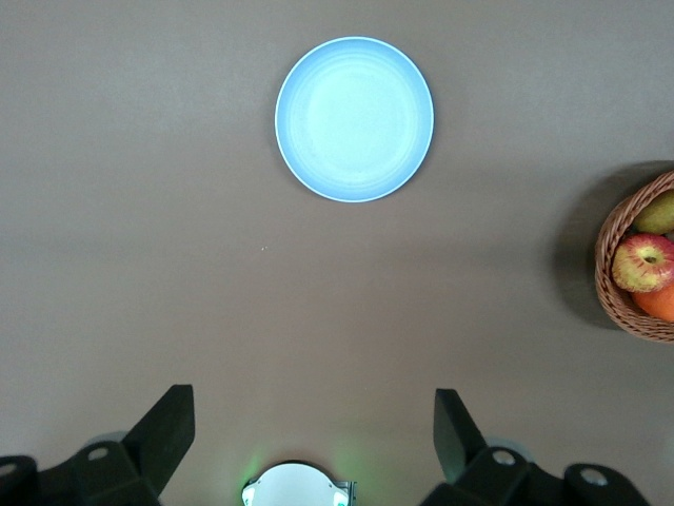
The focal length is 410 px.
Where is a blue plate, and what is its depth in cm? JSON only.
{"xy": [354, 119], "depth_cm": 52.9}
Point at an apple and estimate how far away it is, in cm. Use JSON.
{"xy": [642, 263], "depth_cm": 49.1}
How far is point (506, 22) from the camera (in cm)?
49.5
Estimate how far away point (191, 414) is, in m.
0.149
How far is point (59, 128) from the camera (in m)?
0.551
